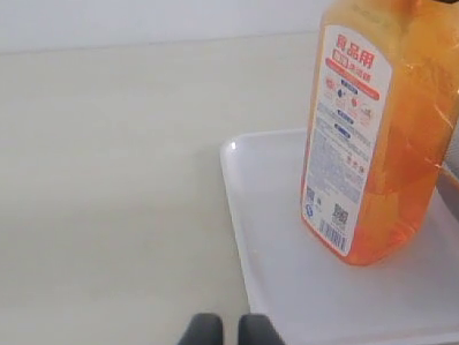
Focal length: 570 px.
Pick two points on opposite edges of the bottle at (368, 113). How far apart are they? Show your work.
True span: about 9.1 cm
Opposite edges: (313, 94), (448, 141)
Span in pixels = sqrt((448 - 313)^2 + (141 - 94)^2) = 143 px
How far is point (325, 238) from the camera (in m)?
0.461
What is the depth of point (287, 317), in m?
0.427
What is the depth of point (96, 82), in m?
0.654
